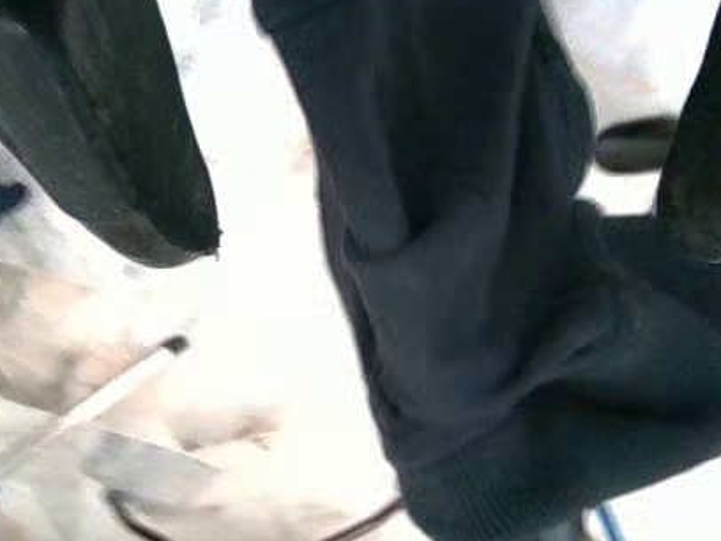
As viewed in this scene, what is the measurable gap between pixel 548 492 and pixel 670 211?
0.10m

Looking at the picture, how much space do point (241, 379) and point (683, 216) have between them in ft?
3.55

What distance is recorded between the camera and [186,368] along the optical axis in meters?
1.15

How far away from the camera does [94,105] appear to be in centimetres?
6.5

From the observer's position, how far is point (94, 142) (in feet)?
0.22

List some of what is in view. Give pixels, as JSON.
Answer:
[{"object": "hanging black garment", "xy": [493, 220]}]

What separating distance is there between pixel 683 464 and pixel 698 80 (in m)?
0.12

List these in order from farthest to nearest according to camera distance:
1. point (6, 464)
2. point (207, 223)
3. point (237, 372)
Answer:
point (237, 372) → point (6, 464) → point (207, 223)

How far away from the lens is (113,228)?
0.08 metres

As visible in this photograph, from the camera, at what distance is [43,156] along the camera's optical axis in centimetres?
6.8

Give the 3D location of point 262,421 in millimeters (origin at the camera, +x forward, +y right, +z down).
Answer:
(1174, -162, 251)

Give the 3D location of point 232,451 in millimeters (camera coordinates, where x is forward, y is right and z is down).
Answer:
(1218, -220, 313)

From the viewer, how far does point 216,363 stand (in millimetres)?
1130

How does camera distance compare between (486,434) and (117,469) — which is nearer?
(486,434)

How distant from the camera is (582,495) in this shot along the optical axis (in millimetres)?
172

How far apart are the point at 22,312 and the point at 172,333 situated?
0.826 feet

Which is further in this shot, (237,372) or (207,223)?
(237,372)

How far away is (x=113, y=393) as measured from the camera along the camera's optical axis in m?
1.05
